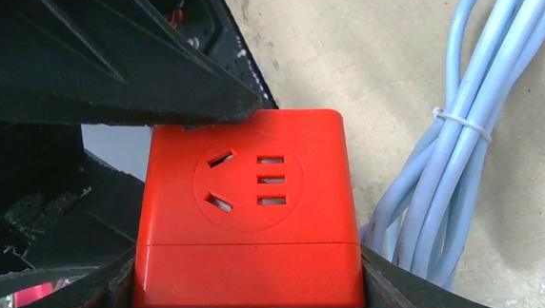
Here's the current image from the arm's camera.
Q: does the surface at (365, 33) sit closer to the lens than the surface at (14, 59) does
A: No.
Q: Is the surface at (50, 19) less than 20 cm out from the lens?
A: Yes.
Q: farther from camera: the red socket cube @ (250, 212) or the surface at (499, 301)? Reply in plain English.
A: The surface at (499, 301), by depth.
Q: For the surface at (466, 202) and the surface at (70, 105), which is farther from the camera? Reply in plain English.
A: The surface at (466, 202) is farther.
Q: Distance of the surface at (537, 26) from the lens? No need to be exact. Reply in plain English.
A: I'd estimate 16 cm.
